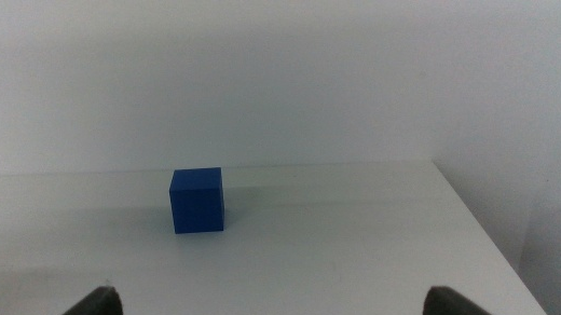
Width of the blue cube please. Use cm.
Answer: 5.2 centimeters.
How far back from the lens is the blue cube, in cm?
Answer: 48.9 centimeters.
